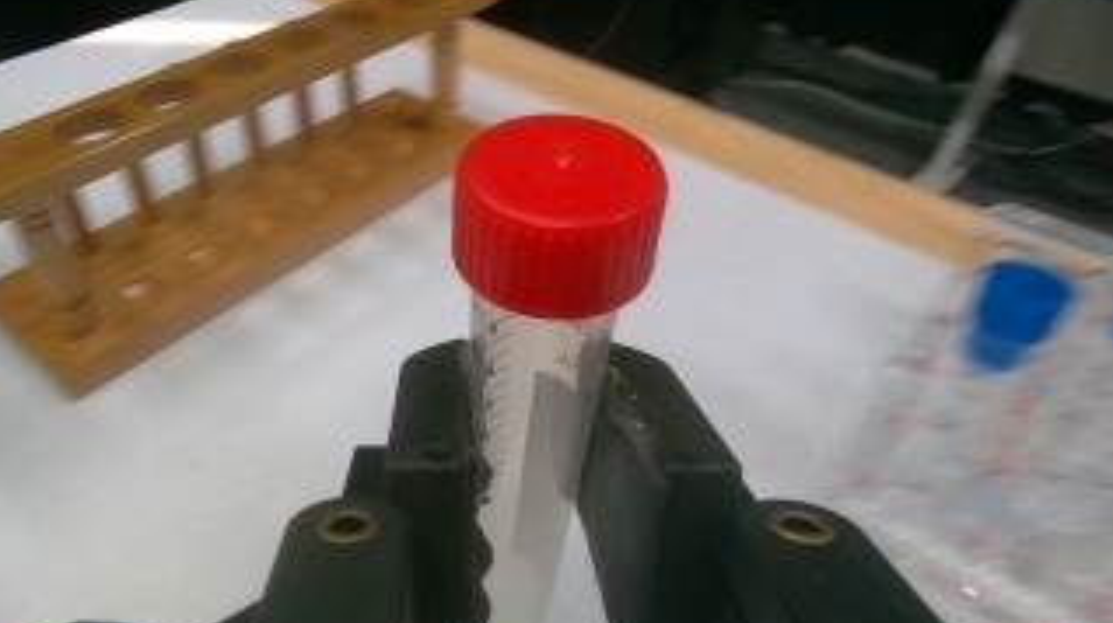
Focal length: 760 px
1. Tell me if the red cap at (561, 176) is wider than 2.8 cm.
nope
